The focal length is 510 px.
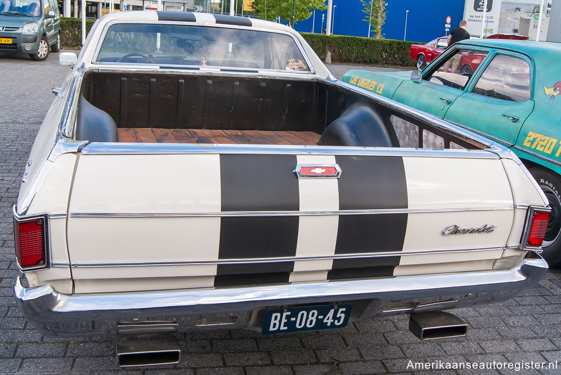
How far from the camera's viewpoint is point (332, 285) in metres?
2.18

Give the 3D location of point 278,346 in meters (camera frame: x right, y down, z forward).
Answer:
(-0.01, 0.88, 2.83)

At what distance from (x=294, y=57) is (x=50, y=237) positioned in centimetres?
337

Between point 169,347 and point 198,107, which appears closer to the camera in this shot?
point 169,347

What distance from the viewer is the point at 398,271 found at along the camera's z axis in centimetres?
228

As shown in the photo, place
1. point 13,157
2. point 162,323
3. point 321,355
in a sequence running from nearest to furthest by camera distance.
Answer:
point 162,323, point 321,355, point 13,157

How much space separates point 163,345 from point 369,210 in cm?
99

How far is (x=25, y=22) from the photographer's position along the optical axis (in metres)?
13.5

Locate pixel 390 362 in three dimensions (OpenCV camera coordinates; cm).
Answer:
(60, 95, 276)

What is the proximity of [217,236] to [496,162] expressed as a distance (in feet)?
4.34

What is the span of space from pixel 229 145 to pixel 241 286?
59 cm

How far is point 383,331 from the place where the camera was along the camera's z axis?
3.06 metres

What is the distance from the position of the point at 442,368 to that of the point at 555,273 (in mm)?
1850

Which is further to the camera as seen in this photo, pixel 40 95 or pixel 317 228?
pixel 40 95

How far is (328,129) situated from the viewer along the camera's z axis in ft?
12.7

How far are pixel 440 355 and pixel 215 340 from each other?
126 cm

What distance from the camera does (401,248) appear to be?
2.21 m

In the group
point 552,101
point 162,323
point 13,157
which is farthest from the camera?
point 13,157

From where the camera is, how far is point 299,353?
2.79 metres

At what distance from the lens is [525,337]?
3.08 meters

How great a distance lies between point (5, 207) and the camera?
4.39 m

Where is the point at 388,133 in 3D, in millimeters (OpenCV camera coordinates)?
(728, -361, 3432)

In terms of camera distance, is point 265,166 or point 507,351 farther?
point 507,351
